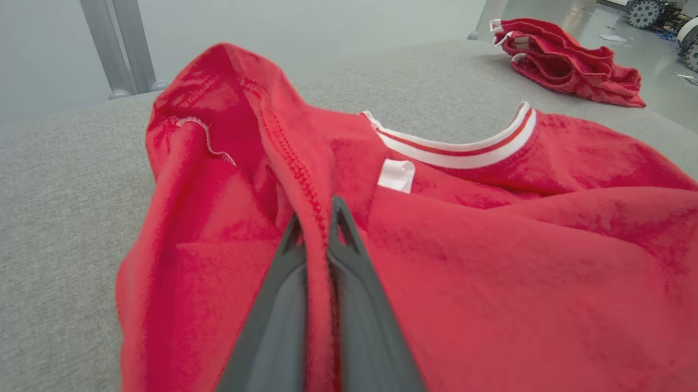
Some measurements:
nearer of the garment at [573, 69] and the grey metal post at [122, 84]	garment
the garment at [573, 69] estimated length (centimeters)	19
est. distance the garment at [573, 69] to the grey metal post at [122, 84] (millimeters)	656
